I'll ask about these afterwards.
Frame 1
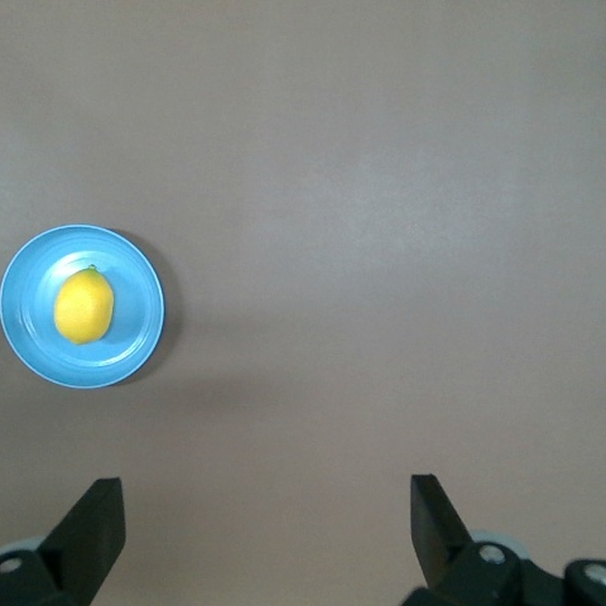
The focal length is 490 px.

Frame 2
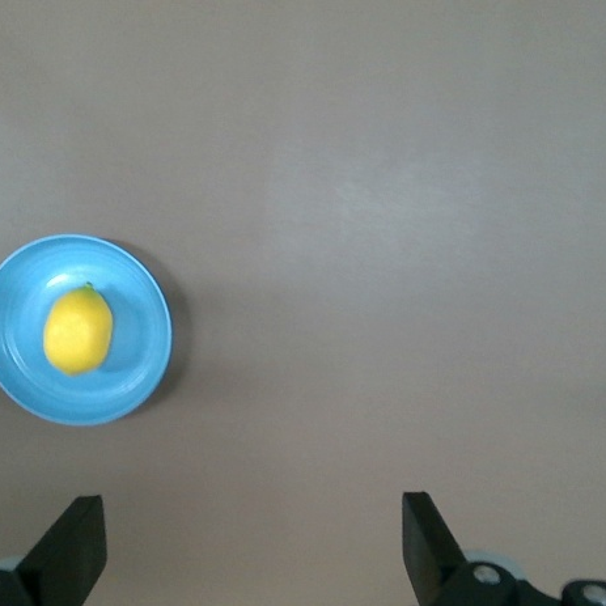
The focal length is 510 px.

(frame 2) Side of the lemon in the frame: left.
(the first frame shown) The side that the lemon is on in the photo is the left.
